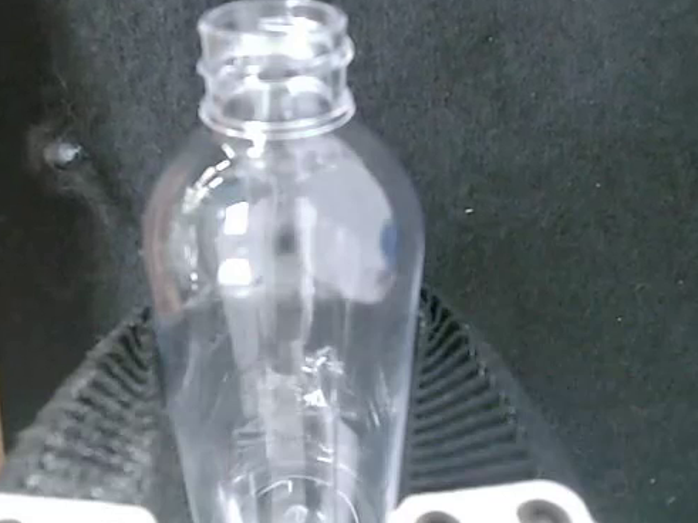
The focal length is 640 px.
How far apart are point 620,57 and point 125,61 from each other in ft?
0.410

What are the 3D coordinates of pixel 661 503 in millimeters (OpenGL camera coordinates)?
(78, -60, -169)

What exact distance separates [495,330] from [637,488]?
53mm

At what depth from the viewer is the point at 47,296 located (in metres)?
0.163

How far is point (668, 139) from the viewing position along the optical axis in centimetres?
16.4

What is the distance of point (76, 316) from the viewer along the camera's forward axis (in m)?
0.163

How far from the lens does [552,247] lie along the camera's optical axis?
16.5 centimetres

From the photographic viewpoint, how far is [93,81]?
16.0 cm

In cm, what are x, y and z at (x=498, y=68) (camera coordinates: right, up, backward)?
(3.8, 4.9, -16.2)

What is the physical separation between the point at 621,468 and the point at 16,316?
15.8 cm

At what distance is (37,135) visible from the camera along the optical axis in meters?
0.161

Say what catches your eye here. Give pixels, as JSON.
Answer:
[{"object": "clear bottle", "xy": [286, 314]}]

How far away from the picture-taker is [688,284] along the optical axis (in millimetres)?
166

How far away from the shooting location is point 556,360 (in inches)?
6.56
